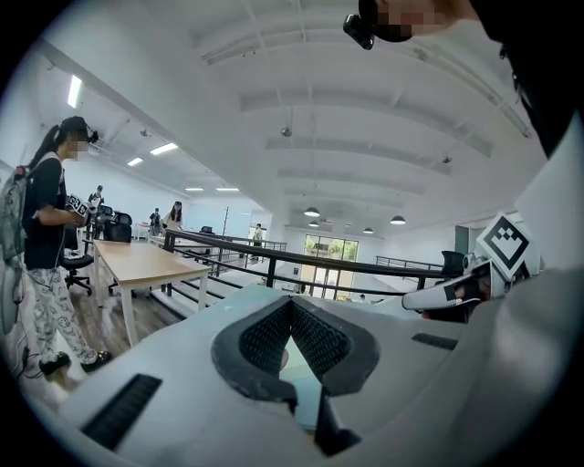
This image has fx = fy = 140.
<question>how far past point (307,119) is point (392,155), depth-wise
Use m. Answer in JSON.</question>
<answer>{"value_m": 0.39}</answer>
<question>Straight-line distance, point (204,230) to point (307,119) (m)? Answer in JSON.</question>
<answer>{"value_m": 3.73}</answer>
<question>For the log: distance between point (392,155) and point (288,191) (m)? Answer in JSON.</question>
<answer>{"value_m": 4.38}</answer>
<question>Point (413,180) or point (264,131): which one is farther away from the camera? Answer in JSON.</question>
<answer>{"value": "point (413,180)"}</answer>
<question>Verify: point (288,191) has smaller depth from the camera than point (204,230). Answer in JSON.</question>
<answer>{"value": false}</answer>
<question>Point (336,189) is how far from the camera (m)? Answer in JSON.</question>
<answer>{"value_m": 5.27}</answer>
